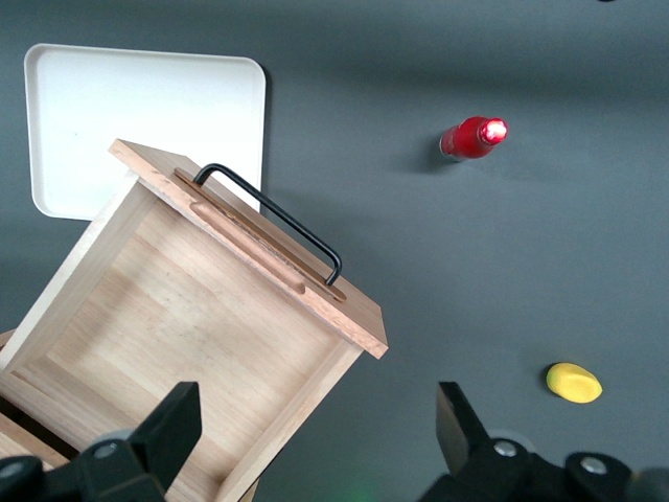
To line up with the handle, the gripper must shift left.
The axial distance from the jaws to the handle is 9.5 inches.
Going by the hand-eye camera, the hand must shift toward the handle up.
